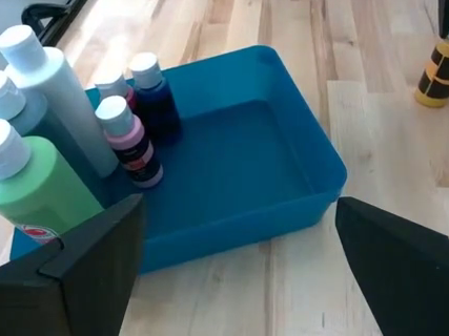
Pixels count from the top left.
[INFO] the tray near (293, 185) depth value: 0.322 metres
[INFO] lateral move to align with the tray: right: 0.067 metres
